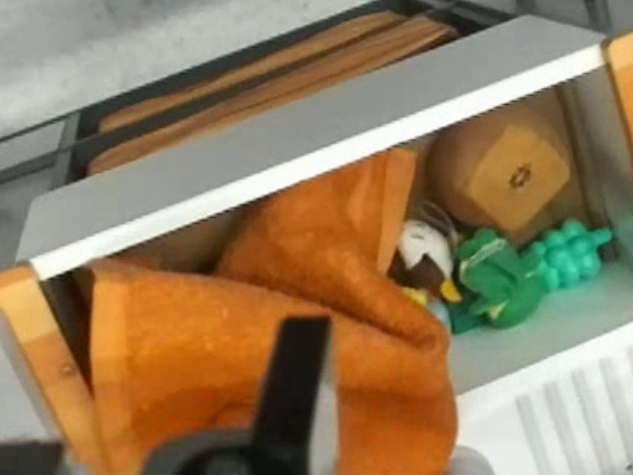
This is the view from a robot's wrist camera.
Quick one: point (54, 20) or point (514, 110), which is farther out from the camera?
Point (54, 20).

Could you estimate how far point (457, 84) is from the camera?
0.644 metres.

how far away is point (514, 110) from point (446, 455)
0.200 metres.

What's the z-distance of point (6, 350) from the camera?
0.589 metres.

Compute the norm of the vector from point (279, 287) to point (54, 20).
0.608 metres.

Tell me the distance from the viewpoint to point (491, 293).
0.670 metres.

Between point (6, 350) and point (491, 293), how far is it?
0.270 metres.

